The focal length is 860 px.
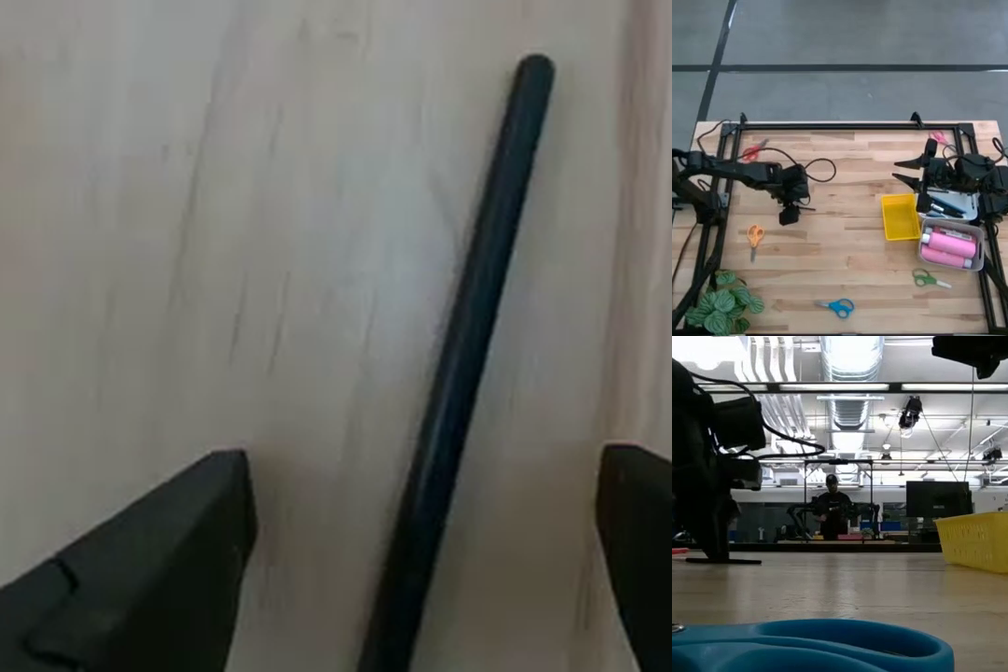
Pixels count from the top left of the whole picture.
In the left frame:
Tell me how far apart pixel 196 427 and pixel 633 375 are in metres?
0.06

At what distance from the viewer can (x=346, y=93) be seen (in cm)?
10.1

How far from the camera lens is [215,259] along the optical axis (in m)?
0.10

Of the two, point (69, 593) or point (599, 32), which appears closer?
point (69, 593)

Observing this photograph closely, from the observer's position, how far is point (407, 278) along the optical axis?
4.06 inches

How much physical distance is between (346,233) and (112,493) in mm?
41

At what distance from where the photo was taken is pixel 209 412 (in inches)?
3.96

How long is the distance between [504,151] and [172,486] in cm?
5.5

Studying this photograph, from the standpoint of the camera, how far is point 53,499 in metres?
0.10

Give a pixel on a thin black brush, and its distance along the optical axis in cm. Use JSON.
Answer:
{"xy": [456, 367], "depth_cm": 10.3}

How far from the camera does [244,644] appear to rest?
102 millimetres

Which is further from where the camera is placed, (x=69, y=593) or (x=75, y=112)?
(x=75, y=112)

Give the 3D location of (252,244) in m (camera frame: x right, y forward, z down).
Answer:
(-0.010, 0.100, -0.011)

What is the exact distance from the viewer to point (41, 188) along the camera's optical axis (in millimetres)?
97

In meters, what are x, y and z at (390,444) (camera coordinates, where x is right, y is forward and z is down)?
(0.007, 0.104, 0.013)

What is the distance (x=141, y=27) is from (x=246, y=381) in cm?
4.2

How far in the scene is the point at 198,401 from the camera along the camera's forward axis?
0.329 ft
